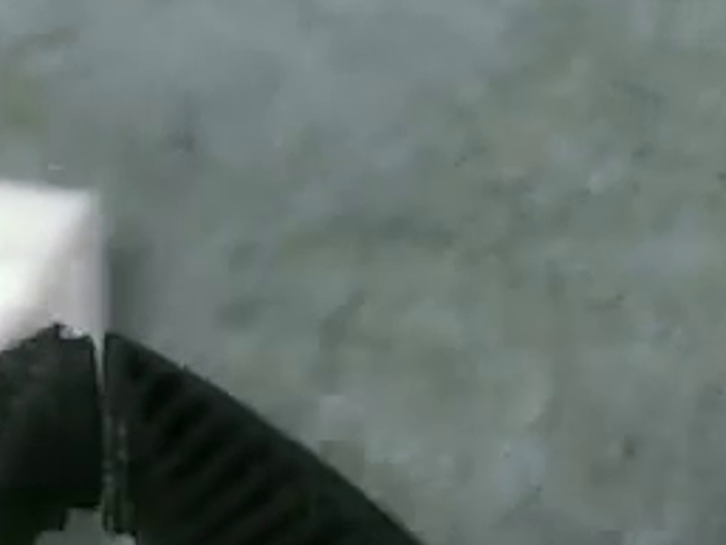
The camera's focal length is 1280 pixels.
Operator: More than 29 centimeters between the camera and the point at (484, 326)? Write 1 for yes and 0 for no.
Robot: 0
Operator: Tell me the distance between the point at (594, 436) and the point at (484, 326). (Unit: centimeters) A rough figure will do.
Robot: 2 centimeters
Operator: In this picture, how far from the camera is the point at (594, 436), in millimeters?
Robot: 161 millimeters
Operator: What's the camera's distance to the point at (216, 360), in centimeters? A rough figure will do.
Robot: 15 centimeters
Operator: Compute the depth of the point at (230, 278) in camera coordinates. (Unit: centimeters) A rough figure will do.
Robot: 15 centimeters
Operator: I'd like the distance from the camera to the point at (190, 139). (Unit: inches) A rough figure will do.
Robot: 6 inches
